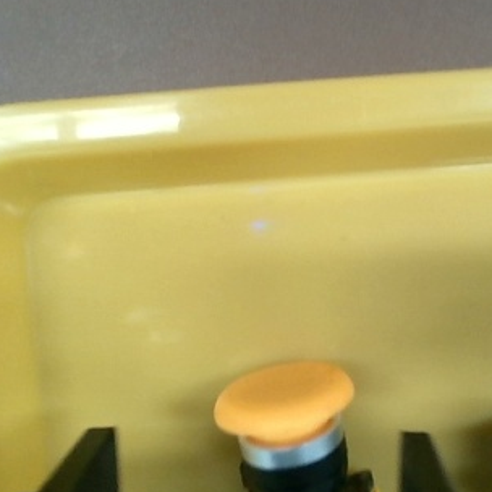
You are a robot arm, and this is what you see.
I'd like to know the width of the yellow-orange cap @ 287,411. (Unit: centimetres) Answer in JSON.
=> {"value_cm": 3.7}
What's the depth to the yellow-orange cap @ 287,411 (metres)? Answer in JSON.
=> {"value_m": 0.163}
